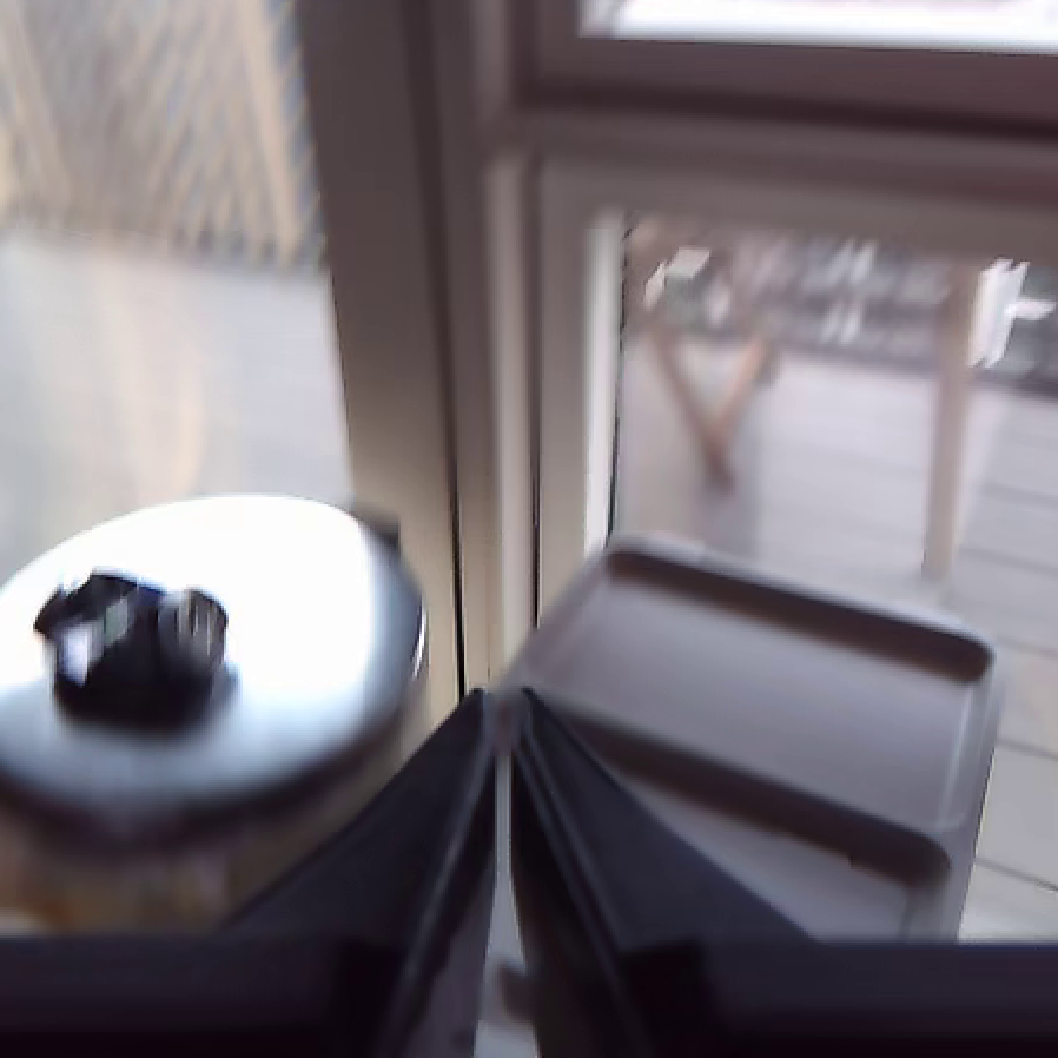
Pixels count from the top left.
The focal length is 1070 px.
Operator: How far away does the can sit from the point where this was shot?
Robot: It's roughly 63.4 centimetres from the lens.
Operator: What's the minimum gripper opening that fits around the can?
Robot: Probably around 11.8 centimetres.
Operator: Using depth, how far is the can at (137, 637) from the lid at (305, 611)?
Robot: About 12.0 centimetres.
